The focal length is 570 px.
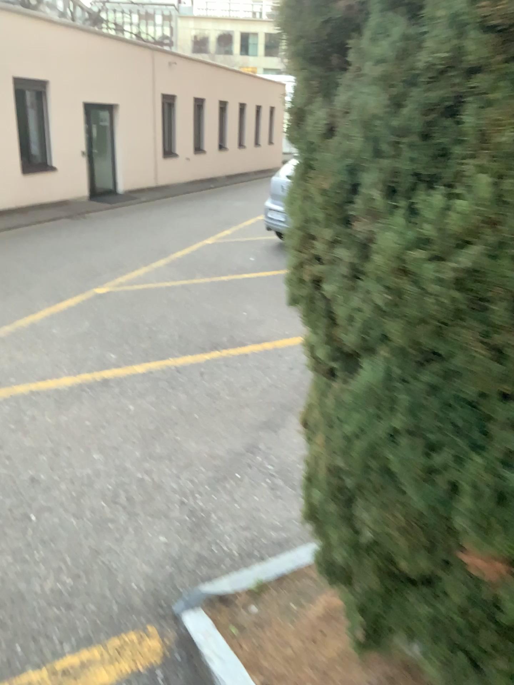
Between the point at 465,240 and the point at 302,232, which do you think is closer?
the point at 465,240

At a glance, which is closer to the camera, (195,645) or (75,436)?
(195,645)

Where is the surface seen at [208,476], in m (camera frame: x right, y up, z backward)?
(-0.22, -0.67, -2.72)

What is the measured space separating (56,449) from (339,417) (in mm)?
2154

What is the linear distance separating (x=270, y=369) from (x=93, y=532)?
6.48ft

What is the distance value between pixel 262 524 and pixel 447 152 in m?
1.87

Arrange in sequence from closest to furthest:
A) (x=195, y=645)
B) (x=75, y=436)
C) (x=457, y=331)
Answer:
(x=457, y=331), (x=195, y=645), (x=75, y=436)

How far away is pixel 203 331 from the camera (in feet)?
15.5

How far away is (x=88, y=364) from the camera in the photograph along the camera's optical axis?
4.07 metres

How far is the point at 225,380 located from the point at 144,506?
1.45 meters

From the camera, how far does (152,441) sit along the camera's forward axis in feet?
9.98

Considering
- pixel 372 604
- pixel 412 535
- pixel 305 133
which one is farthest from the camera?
pixel 372 604

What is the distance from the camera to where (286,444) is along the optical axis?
3033 millimetres

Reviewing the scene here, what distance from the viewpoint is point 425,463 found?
41.8 inches

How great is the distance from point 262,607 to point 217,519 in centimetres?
61

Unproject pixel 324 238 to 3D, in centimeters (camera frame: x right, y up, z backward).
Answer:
(13, 19, -112)

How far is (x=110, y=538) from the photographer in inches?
89.7

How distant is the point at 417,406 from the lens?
1062 mm

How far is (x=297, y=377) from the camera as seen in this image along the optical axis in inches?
155

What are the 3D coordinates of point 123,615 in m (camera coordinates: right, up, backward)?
(-0.44, -0.93, -1.90)

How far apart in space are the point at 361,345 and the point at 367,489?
0.31 meters

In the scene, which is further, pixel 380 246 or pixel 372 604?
pixel 372 604

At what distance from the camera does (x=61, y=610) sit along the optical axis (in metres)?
1.92
